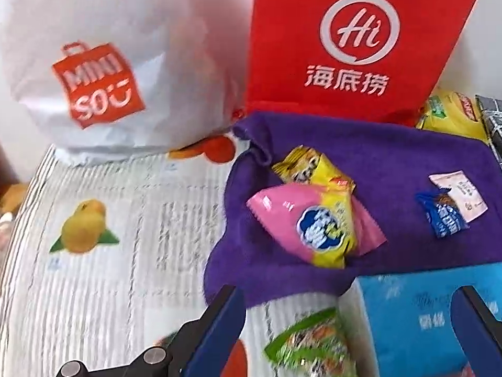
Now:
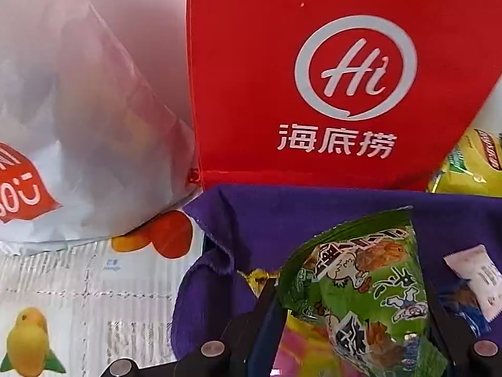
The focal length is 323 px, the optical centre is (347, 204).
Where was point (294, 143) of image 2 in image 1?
[317, 81]
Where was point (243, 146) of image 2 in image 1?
[281, 81]
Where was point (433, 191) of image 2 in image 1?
[419, 128]
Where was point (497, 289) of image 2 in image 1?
[473, 199]
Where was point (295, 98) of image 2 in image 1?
[319, 47]
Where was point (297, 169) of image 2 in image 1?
[317, 101]
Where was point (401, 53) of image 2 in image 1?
[389, 18]
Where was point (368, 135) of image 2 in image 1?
[369, 76]
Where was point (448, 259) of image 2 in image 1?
[433, 177]
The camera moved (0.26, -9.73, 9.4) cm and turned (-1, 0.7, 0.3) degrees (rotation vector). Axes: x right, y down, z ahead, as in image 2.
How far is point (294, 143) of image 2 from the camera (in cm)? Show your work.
Same point in image 1: (317, 81)
Lens distortion: too large to triangulate
Estimated depth ~ 24.7 cm
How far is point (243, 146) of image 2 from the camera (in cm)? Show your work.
Same point in image 1: (281, 81)
Lens distortion: too large to triangulate
Estimated depth ~ 23.9 cm
